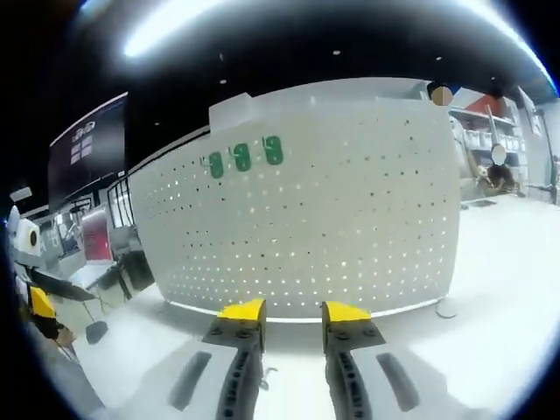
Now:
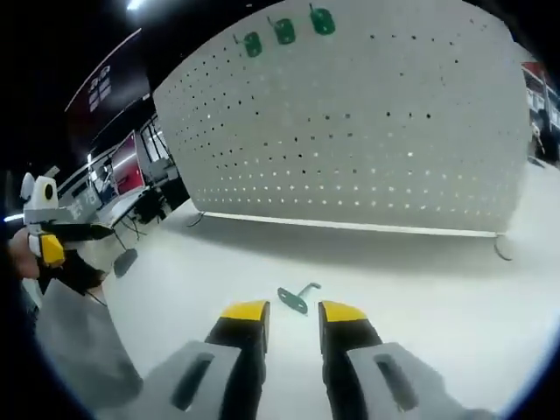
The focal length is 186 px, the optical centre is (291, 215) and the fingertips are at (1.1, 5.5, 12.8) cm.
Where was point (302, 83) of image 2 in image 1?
[257, 202]
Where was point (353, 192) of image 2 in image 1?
[311, 284]
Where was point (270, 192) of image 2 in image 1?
[236, 284]
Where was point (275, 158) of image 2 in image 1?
[239, 258]
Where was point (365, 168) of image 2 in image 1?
[320, 263]
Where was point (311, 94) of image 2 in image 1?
[265, 213]
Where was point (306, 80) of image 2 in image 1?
[261, 199]
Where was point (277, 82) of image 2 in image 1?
[236, 202]
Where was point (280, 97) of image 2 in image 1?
[239, 212]
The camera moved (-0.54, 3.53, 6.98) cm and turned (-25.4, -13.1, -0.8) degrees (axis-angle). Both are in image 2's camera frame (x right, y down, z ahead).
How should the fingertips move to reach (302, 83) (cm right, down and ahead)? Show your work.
In image 1: (257, 202)
Lens distortion: too large to triangulate
Depth by eye ≈ 19.2 cm
Right of the camera ≈ 1.4 cm
Down from the camera ≈ -16.7 cm
Offset = (right, down, depth) − fingertips = (1.4, -16.7, 19.2) − (1.1, 5.5, 12.8) = (0.3, -22.2, 6.4) cm
Would closing now pinch that exact spot? no
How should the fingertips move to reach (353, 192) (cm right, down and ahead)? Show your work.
In image 1: (311, 284)
Lens distortion: too large to triangulate
Depth by eye ≈ 25.9 cm
Right of the camera ≈ 9.0 cm
Down from the camera ≈ -3.2 cm
Offset = (right, down, depth) − fingertips = (9.0, -3.2, 25.9) − (1.1, 5.5, 12.8) = (7.9, -8.7, 13.1) cm
Would closing now pinch that exact spot? no
